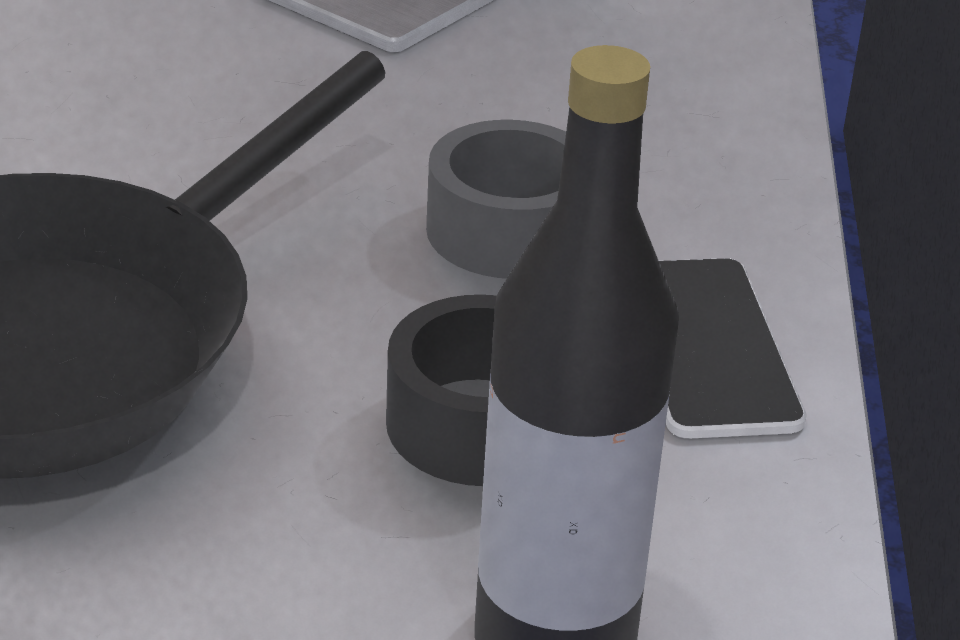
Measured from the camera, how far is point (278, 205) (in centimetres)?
122.4

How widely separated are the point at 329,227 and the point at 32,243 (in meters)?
0.174

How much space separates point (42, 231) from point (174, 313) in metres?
0.100

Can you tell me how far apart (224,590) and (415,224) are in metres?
0.330

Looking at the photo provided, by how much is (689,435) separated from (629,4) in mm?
494

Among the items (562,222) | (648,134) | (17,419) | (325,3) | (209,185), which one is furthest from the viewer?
(325,3)

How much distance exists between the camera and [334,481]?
1.021 meters

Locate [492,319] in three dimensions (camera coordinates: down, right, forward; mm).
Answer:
(0, 7, 1071)

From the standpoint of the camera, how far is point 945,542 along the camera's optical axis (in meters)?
2.039

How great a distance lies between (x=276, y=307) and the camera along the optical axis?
1139 mm

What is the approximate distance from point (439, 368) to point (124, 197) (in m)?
0.217

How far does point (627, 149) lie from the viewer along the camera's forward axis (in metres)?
0.772

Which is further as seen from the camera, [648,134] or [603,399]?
[648,134]

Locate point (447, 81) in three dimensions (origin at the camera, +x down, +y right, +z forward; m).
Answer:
(-0.160, -0.022, 1.357)

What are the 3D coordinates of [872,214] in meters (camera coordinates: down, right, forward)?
(-0.139, 0.518, 2.667)

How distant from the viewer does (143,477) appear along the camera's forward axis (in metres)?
1.017

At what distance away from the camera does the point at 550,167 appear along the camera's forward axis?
1.222 meters

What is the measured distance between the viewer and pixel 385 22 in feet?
4.577

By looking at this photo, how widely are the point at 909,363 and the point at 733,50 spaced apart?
3.237ft

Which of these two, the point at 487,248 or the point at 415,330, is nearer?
the point at 415,330

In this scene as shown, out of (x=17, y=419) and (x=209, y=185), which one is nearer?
(x=17, y=419)

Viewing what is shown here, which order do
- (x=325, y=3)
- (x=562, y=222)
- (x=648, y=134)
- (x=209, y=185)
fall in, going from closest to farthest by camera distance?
(x=562, y=222) → (x=209, y=185) → (x=648, y=134) → (x=325, y=3)

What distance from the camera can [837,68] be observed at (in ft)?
10.362
